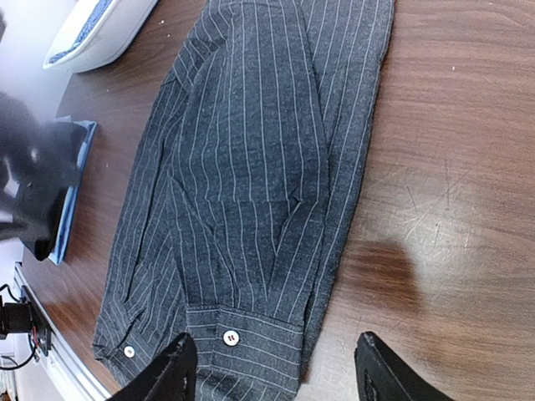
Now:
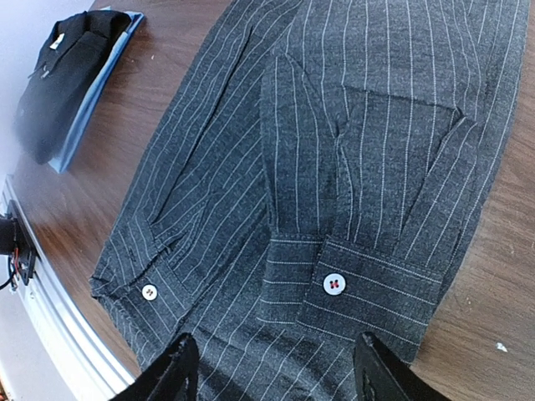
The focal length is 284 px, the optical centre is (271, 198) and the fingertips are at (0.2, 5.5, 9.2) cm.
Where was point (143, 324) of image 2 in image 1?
[128, 375]
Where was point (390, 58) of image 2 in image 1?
[234, 171]
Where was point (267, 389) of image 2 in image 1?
out of view
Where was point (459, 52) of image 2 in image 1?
[292, 144]
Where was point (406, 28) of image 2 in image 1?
[242, 141]
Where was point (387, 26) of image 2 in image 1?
[229, 143]
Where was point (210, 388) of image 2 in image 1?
out of view
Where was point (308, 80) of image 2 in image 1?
[187, 198]
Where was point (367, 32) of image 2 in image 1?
[216, 152]
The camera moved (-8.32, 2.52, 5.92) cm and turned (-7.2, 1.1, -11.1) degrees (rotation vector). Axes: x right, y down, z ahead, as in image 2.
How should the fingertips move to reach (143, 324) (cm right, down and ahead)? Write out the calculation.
Same point in image 1: (128, 375)
Lens distortion: too large to triangulate
Depth by eye ≈ 18.0 cm
Right of the camera ≈ -9.4 cm
Down from the camera ≈ 9.3 cm
Offset = (right, down, depth) - fingertips = (-9.4, 9.3, 18.0) - (0.2, 5.5, 9.2) = (-9.6, 3.8, 8.8) cm
Would closing now pinch that exact spot? no
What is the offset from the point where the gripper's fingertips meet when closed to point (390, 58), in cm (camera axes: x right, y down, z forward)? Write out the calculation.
Same point in image 1: (234, 171)
Lens distortion: too large to triangulate
Depth by eye ≈ 12.7 cm
Right of the camera ≈ 6.2 cm
Down from the camera ≈ -7.3 cm
Offset = (right, down, depth) - fingertips = (6.2, -7.3, 12.7) - (0.2, 5.5, 9.2) = (6.0, -12.8, 3.5) cm
Would closing now pinch that exact spot? no
